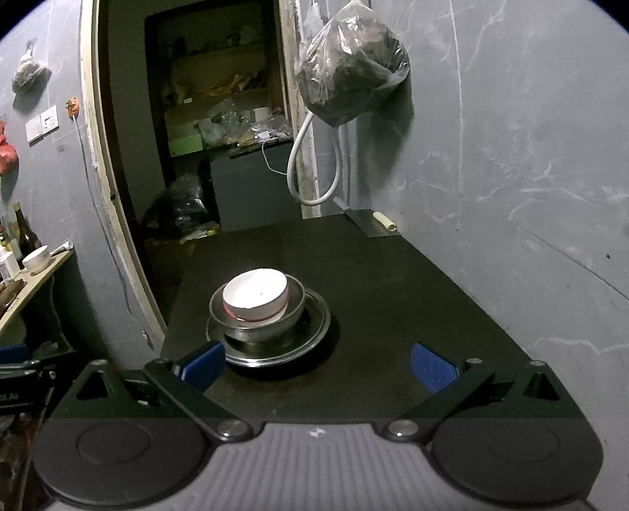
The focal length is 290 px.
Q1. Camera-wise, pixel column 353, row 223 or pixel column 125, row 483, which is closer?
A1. pixel column 125, row 483

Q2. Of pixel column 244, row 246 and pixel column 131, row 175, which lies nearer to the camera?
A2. pixel column 244, row 246

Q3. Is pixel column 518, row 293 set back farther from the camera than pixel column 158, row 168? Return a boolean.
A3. false

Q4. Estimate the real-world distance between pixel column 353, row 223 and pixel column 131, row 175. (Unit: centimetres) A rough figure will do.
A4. 179 centimetres

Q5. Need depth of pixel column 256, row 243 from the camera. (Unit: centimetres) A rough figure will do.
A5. 67 centimetres

